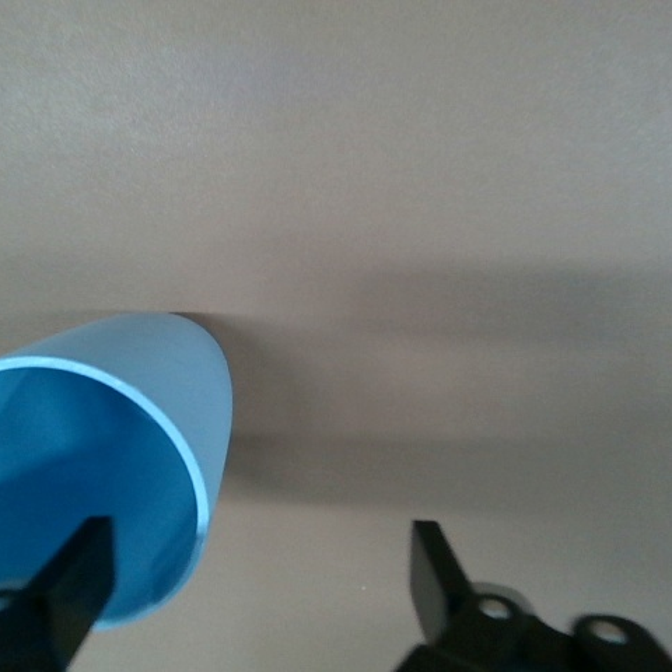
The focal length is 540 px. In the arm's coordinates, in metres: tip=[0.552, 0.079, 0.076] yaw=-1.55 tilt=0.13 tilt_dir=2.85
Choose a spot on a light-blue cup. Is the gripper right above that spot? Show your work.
Light-blue cup: pixel (101, 419)
Spot straight below the gripper: (284, 430)
Gap right in the image ≈ -0.075 m
Gap up in the image ≈ 0.012 m
Image right, in the arm's axes = (cos(yaw), sin(yaw)) = (cos(-1.55), sin(-1.55)) = (0.021, -1.000)
Image up, in the arm's axes = (-sin(yaw), cos(yaw)) = (1.000, 0.021)
Move = gap right * image right + gap up * image up = -0.075 * (0.021, -1.000) + 0.012 * (1.000, 0.021) = (0.010, 0.075) m
Goal = tip + move = (0.552, 0.079) + (0.010, 0.075) = (0.562, 0.154) m
Length of the move = sqrt(0.010^2 + 0.075^2) = 0.076 m
Lined up (within 0.02 m)? 0.076 >= 0.02, so no
